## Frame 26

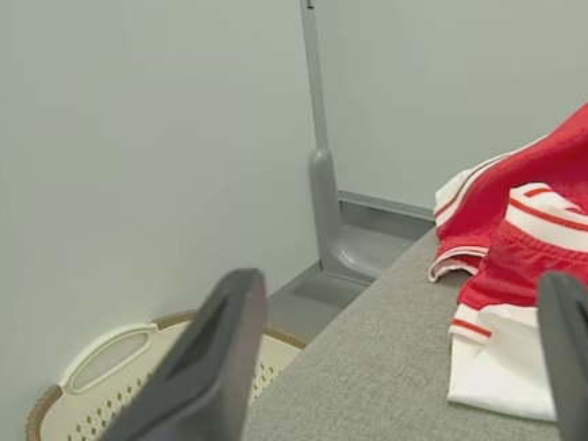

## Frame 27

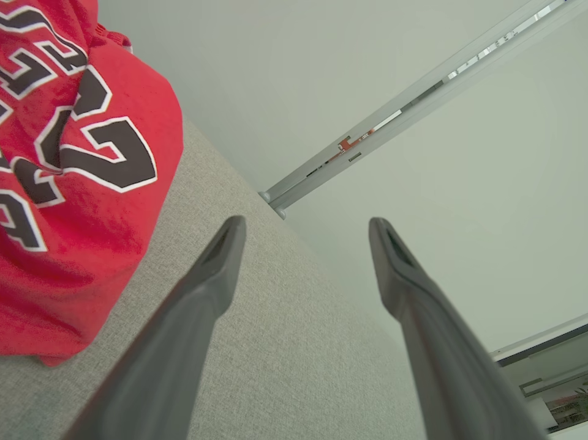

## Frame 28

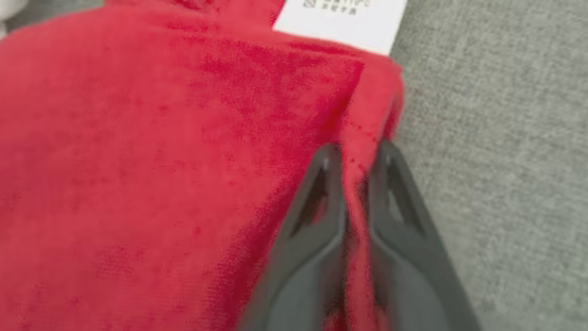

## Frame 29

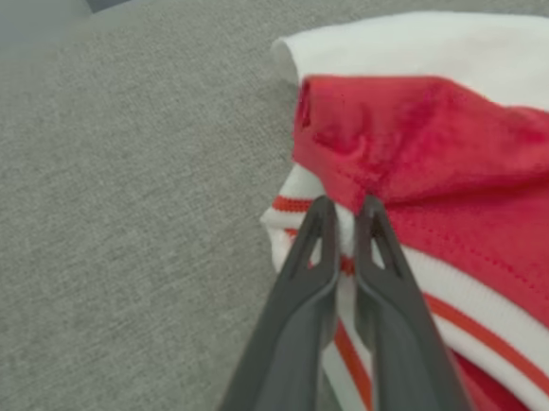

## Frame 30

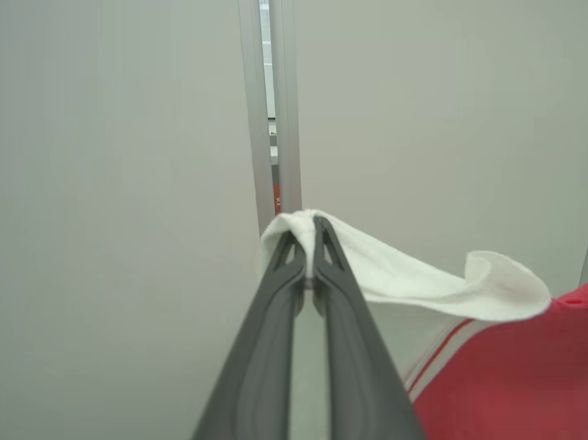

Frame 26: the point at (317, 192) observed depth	88.9 centimeters
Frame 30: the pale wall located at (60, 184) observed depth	40.6 centimeters
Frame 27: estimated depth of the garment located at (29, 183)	13.8 centimeters
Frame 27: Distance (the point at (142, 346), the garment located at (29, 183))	12.9 centimeters
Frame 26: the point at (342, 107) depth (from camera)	109.0 centimeters
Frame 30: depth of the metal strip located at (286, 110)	48.3 centimeters
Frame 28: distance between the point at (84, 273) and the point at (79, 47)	4.1 centimeters
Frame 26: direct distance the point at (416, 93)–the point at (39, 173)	58.4 centimeters
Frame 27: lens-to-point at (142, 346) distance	6.1 centimeters
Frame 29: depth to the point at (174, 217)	15.7 centimeters
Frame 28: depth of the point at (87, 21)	10.2 centimeters
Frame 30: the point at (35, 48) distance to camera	36.1 centimeters
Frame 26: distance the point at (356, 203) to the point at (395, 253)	13.1 centimeters
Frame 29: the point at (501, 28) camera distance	15.6 centimeters
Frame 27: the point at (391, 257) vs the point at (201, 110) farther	the point at (201, 110)
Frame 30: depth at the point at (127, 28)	38.8 centimeters
